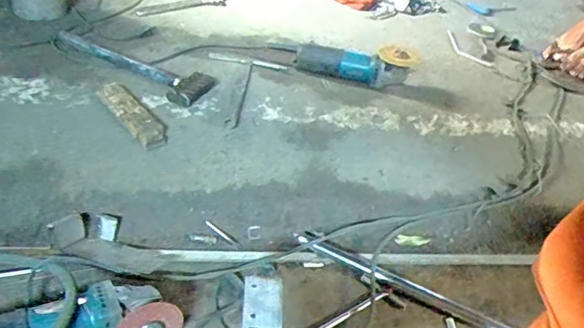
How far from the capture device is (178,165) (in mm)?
858

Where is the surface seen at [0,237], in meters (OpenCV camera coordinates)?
(-0.418, 0.105, 0.741)

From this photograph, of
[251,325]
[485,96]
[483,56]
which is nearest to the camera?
[251,325]

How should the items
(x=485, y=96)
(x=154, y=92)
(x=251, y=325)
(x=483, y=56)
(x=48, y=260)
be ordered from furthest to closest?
(x=483, y=56) → (x=485, y=96) → (x=154, y=92) → (x=48, y=260) → (x=251, y=325)

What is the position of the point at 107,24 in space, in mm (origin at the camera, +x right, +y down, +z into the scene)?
(-452, -343, 1268)

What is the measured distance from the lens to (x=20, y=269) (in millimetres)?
688

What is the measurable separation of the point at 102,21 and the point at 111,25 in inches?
1.29

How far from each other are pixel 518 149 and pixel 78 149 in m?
0.816

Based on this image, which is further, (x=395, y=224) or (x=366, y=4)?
(x=366, y=4)

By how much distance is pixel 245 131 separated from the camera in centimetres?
94.8

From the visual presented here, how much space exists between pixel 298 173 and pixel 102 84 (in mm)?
430

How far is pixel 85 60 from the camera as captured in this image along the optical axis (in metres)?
1.031

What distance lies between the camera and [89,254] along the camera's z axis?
27.88 inches

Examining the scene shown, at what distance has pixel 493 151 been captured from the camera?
99.7 cm

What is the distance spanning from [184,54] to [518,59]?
85.8cm

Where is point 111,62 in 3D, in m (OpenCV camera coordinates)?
(-0.365, -0.205, 1.044)

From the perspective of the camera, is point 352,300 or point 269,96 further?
point 269,96

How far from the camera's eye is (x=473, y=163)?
0.954 metres

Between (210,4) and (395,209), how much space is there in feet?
2.790

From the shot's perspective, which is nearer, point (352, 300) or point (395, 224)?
point (352, 300)

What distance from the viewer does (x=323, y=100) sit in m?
1.056

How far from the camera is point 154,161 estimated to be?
2.831 feet

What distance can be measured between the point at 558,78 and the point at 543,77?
36mm
